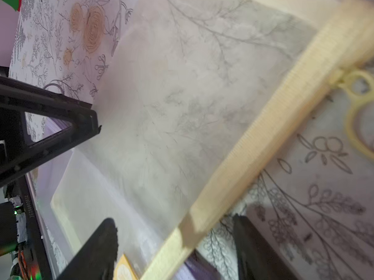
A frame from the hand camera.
1. Quick one: depth of the pouch seen at (201, 92)? Reply in plain English.
I'd say 113 mm.
2. On which side, left or right, of the fingers is the pouch seen at (201, 92)? Reply in plain English.
Hmm, right.
3. wrist camera vertical offset from the gripper's centerline to the pouch seen at (201, 92)
Reply in plain English.
Target offset 47 mm up.
